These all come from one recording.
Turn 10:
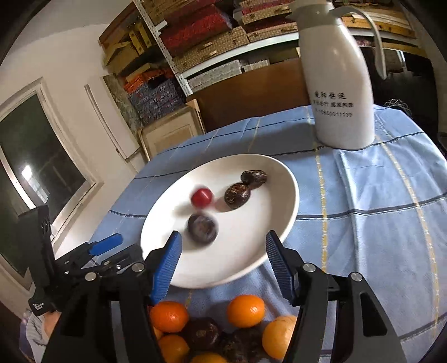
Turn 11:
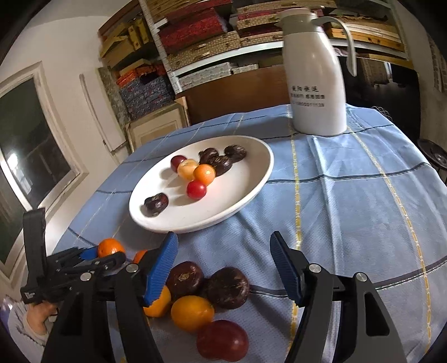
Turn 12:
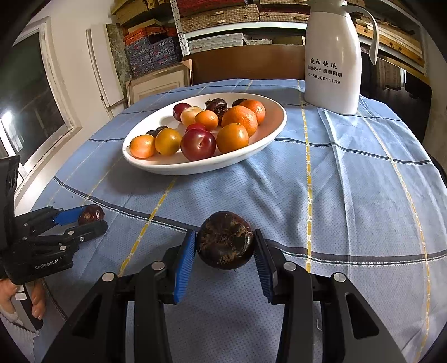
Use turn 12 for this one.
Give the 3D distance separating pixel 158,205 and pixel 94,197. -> 13.6 centimetres
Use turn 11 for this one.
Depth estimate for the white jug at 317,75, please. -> 24.6 centimetres
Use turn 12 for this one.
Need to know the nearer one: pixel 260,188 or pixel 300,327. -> Pixel 300,327
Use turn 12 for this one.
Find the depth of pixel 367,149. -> 19.3 centimetres
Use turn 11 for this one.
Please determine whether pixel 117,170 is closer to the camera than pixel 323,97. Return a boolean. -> False
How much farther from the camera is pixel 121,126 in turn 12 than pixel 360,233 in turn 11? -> 26.5 centimetres
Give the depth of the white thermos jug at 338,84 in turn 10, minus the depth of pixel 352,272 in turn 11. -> 7.6 centimetres
